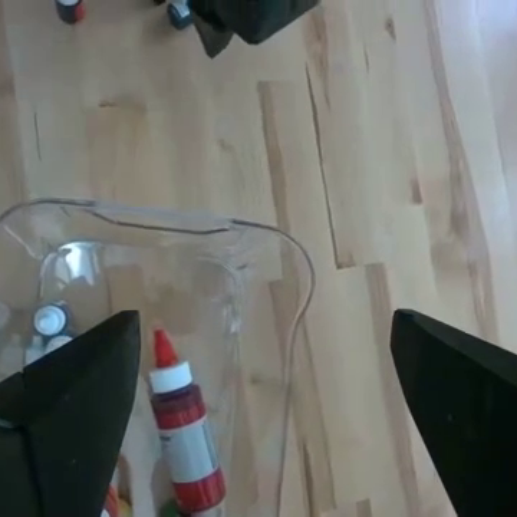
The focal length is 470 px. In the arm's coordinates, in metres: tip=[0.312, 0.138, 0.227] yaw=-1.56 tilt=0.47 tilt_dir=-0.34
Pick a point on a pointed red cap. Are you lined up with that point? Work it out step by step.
Pointed red cap: pixel (167, 358)
Spot straight below the gripper: (191, 305)
Error right in the image ≈ -0.018 m
Error up in the image ≈ -0.034 m
Image right, in the arm's axes = (cos(yaw), sin(yaw)) = (cos(-1.56), sin(-1.56)) = (0.011, -1.000)
Image up, in the arm's axes = (-sin(yaw), cos(yaw)) = (1.000, 0.011)
Move = error right * image right + error up * image up = -0.018 * (0.011, -1.000) + (-0.034) * (1.000, 0.011) = (-0.034, 0.018) m
New position = tip + move = (0.312, 0.138) + (-0.034, 0.018) = (0.278, 0.156) m
Distance to move = sqrt((-0.034)^2 + 0.018^2) = 0.038 m
Lined up (within 0.02 m)? 0.038 >= 0.02, so no
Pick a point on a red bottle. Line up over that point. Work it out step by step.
Red bottle: pixel (188, 451)
Spot straight below the gripper: (191, 305)
Error right in the image ≈ -0.004 m
Error up in the image ≈ -0.092 m
Image right, in the arm's axes = (cos(yaw), sin(yaw)) = (cos(-1.56), sin(-1.56)) = (0.011, -1.000)
Image up, in the arm's axes = (-sin(yaw), cos(yaw)) = (1.000, 0.011)
Move = error right * image right + error up * image up = -0.004 * (0.011, -1.000) + (-0.092) * (1.000, 0.011) = (-0.092, 0.003) m
New position = tip + move = (0.312, 0.138) + (-0.092, 0.003) = (0.220, 0.141) m
Distance to move = sqrt((-0.092)^2 + 0.003^2) = 0.092 m
Lined up before the move (within 0.02 m)? 0.092 >= 0.02, so no
